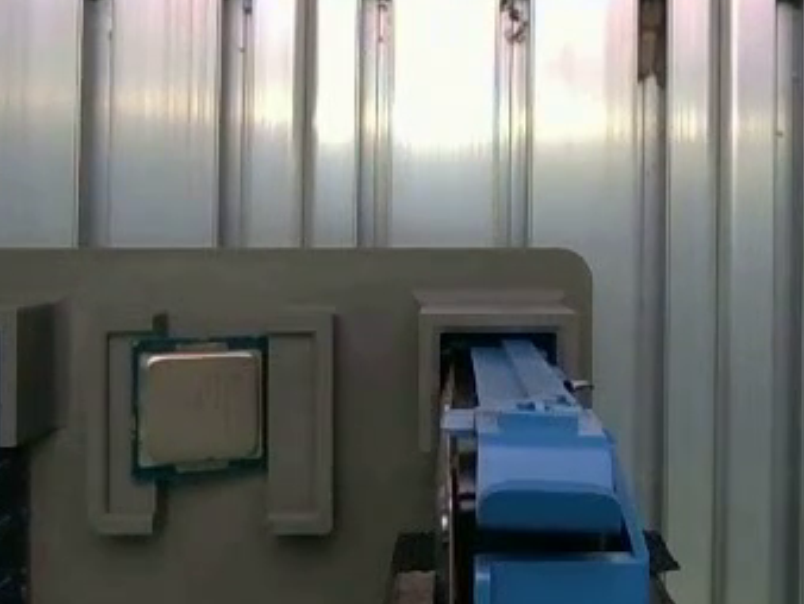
| the square silver chip width | 3 cm |
| the square silver chip camera depth | 25 cm |
